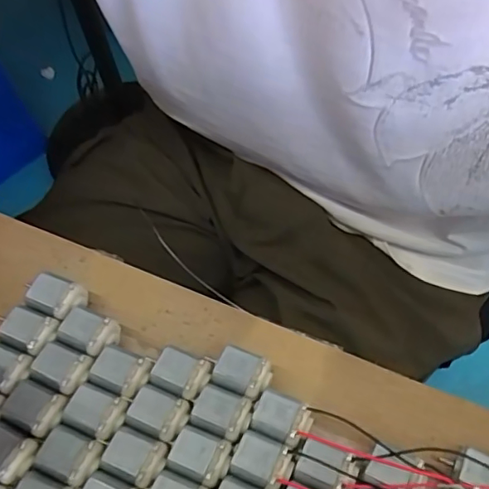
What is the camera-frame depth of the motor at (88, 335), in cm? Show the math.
Edge pixels: (63, 320), (116, 344)
Actual size parallel to the image plane ≈ 2.7 cm
Size in the image = √((116 - 63)² + (344 - 320)²) = 58 px
Focal length ≈ 540 px
Distance from the camera = focal length · actual size / size in the image = 540 · 2.7 / 58 = 25.1 cm
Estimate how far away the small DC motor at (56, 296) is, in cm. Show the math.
Edge pixels: (31, 282), (86, 305)
Actual size parallel to the image plane ≈ 2.8 cm
Size in the image = √((86 - 31)² + (305 - 282)²) = 60 px
Distance from the camera = focal length · actual size / size in the image = 540 · 2.8 / 60 = 25.2 cm
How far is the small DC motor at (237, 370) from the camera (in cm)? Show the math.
Edge pixels: (215, 362), (268, 384)
Actual size parallel to the image plane ≈ 2.6 cm
Size in the image = √((268 - 215)² + (384 - 362)²) = 57 px
Distance from the camera = focal length · actual size / size in the image = 540 · 2.6 / 57 = 24.6 cm
